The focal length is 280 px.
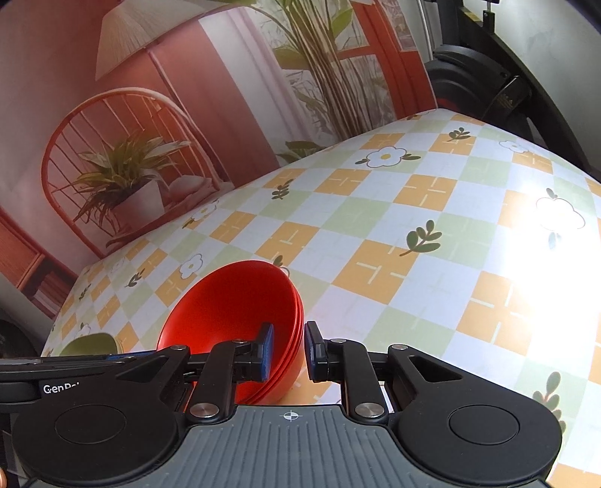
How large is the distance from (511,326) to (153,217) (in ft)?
2.281

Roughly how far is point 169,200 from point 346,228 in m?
0.483

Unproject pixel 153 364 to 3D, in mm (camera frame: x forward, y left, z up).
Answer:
(79, 43, -33)

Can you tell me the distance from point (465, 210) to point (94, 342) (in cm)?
44.0

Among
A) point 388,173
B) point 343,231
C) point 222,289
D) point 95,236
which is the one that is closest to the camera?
point 222,289

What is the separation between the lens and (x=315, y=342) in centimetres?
10.7

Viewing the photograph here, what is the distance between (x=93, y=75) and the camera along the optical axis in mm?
360

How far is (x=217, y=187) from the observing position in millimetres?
616

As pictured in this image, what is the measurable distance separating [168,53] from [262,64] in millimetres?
188

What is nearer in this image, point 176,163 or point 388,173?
point 388,173

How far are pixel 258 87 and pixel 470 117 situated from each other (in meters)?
0.398

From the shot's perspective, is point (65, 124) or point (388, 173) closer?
point (388, 173)

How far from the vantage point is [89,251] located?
2.099 ft

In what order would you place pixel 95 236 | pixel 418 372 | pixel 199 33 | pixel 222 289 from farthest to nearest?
pixel 95 236, pixel 199 33, pixel 222 289, pixel 418 372

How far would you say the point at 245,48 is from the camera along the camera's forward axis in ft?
1.381

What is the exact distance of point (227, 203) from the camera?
45.3cm

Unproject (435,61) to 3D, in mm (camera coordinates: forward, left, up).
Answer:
(510, -378, 515)

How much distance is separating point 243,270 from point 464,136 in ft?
1.120

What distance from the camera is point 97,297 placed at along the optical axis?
1.500 feet

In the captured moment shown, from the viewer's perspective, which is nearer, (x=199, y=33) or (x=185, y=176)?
(x=199, y=33)

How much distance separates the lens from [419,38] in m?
0.611

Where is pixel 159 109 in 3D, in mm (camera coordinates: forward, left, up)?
(464, 259, 307)

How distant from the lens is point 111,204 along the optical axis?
1.892 ft
